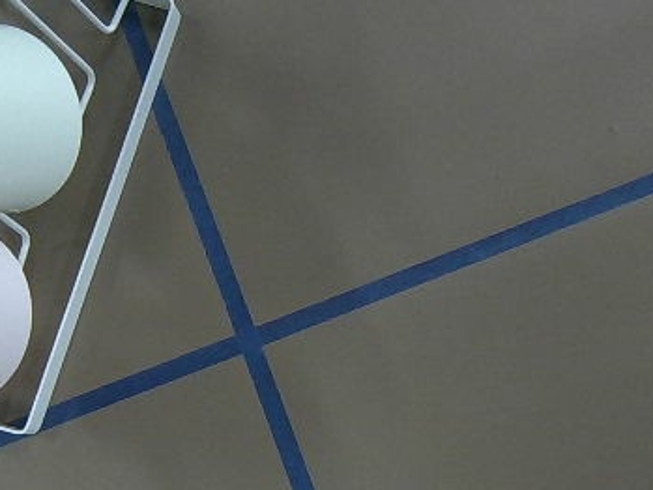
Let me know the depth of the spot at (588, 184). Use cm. 42.7 cm.
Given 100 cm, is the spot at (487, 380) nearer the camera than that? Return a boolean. True
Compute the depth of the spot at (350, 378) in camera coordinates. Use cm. 41.6 cm.
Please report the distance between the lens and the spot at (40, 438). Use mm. 423 mm.
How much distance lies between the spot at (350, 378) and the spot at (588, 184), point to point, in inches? 6.0 in.
